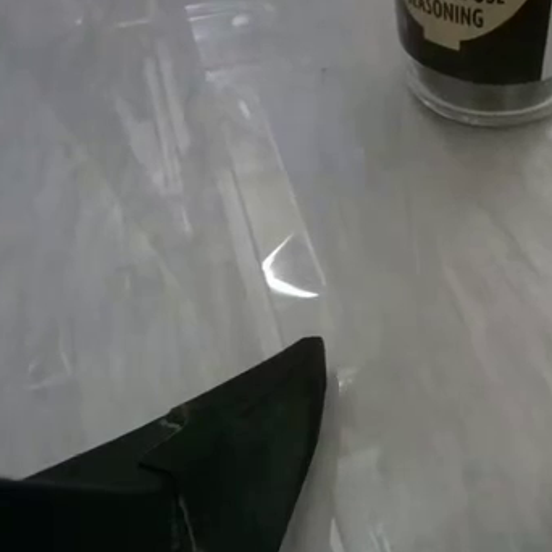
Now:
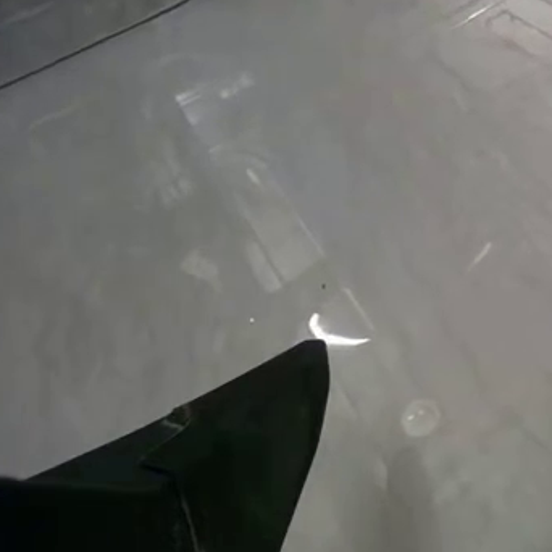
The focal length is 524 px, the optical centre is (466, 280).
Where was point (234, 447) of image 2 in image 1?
on the gripper
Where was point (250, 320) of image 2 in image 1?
[245, 72]
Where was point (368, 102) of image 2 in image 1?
out of view
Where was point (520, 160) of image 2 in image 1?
hidden
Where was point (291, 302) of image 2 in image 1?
[287, 68]
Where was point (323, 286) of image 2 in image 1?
[320, 63]
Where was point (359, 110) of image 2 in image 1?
out of view
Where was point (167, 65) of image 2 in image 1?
out of view
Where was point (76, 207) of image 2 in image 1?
out of view
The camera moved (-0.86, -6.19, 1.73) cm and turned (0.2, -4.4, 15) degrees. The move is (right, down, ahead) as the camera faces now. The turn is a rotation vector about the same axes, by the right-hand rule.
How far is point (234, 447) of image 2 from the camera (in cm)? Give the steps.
Match in image 1: it moves with the camera, so can't triangulate
Depth ≈ 7.0 cm
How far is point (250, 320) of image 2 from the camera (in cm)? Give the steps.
Match in image 1: (245, 72)
Lens distortion: small
Without the rotation = (245, 72) rotated by (-0.2, 4.4, -15) degrees = (247, 138)
Shift in y = 138 - 320 = -182 px
Pixels from centre = 138 - 280 = -142 px
Depth = (focal length × move down - pixels from centre × move ahead) / shift = (524 × (-6.19) - (-142) × 1.73) / (-182) = (-3243.56 - (-245.66)) / (-182) = -2997.9 / (-182) = 16.5 cm
